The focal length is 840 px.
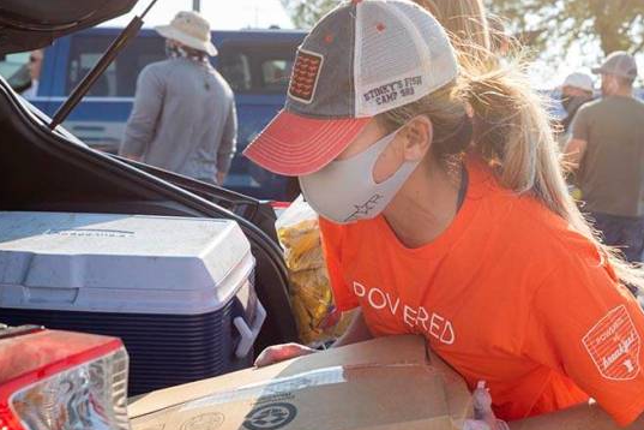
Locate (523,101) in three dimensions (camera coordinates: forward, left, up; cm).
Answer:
(167, -40, 23)

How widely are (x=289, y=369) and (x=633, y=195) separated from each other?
4700 millimetres

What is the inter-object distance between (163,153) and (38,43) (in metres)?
3.17

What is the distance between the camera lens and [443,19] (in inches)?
104

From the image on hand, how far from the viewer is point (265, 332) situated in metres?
2.73

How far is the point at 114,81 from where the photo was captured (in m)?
9.35

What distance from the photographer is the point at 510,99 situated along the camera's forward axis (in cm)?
167

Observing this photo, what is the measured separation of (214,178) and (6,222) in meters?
3.42

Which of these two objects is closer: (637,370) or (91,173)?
(637,370)

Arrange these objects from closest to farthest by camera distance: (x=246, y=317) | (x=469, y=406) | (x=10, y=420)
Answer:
(x=10, y=420)
(x=469, y=406)
(x=246, y=317)

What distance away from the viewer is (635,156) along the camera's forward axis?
5668 millimetres

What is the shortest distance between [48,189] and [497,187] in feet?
5.19

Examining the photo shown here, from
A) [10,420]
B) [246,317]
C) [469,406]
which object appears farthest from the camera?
[246,317]

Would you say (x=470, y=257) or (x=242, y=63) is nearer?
(x=470, y=257)

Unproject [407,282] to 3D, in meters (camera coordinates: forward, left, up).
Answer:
(1.64, -0.17, -0.13)

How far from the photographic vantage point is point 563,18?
20529mm

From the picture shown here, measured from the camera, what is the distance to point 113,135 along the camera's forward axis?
9149mm

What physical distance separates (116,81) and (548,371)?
8319 mm

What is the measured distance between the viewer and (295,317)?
2.73 m

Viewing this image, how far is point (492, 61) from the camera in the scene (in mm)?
1801

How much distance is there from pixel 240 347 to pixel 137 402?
725 millimetres

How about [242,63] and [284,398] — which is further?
[242,63]

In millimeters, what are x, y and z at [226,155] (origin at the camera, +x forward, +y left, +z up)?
(5961, 656, 408)
